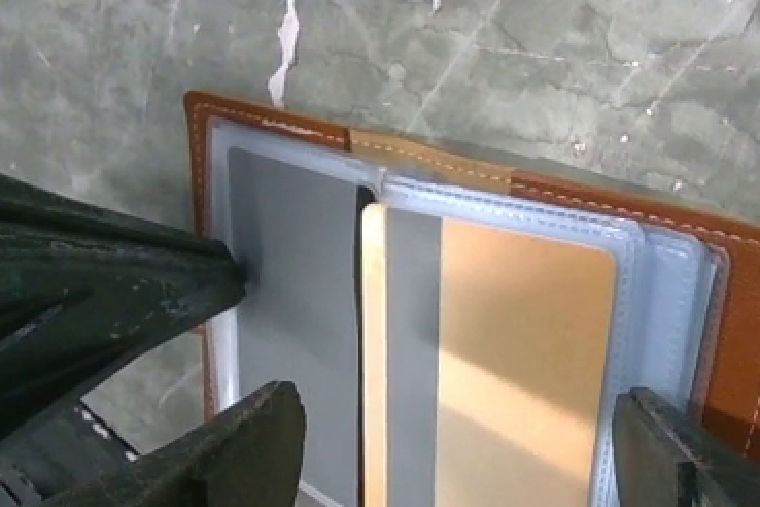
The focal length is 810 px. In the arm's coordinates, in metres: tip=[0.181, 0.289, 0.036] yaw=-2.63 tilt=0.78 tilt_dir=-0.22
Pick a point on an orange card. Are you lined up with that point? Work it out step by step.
Orange card: at (505, 411)
Where the gripper would land if lowered straight down: (513, 367)
Offset right in the image ≈ -0.001 m
Offset up in the image ≈ -0.011 m
Image right, in the arm's axes = (cos(yaw), sin(yaw)) = (cos(-2.63), sin(-2.63)) = (-0.872, -0.490)
Image up, in the arm's axes = (-sin(yaw), cos(yaw)) = (0.490, -0.872)
Move = offset right × image right + offset up × image up = -0.001 × (-0.872, -0.490) + (-0.011) × (0.490, -0.872) = (-0.005, 0.010) m
Goal = tip + move = (0.181, 0.289) + (-0.005, 0.010) = (0.176, 0.299) m
Length of the move = √((-0.005)² + 0.010²) = 0.011 m
Lined up (within 0.02 m)? 0.011 < 0.02, so yes
